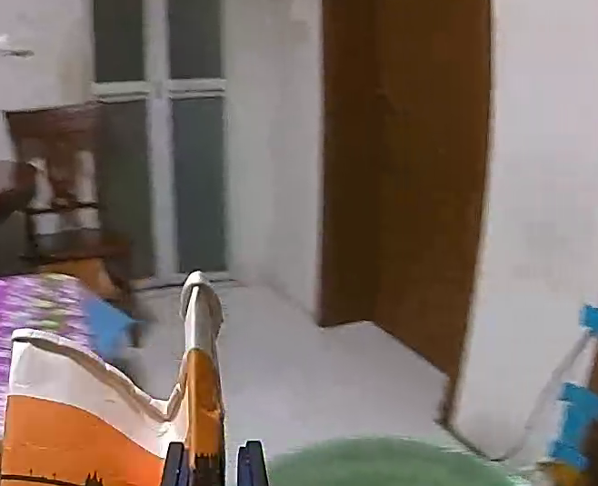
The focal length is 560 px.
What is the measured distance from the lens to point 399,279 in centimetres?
221.0

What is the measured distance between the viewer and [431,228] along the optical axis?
6.539ft

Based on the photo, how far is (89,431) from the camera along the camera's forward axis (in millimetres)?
117

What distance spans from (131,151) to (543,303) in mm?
1926

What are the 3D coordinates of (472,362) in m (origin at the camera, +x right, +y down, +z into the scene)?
(0.508, 0.331, 1.543)

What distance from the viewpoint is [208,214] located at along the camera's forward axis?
2.750 m

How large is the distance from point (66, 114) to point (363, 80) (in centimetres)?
122.5

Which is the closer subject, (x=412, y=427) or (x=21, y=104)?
(x=412, y=427)

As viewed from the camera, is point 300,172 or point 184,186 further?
point 184,186

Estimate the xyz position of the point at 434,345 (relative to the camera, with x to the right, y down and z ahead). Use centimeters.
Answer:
(51.6, 37.1, 203.5)

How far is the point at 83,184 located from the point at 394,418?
1614 millimetres

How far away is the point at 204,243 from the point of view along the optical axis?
2.788 meters

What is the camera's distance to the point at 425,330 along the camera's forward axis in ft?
6.810

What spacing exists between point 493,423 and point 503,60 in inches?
38.57

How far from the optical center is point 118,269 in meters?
2.100

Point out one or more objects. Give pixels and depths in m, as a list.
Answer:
- orange-and-white paper carton [106,471]: 0.113 m

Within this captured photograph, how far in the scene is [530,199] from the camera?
4.293 feet

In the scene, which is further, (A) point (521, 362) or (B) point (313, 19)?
(B) point (313, 19)
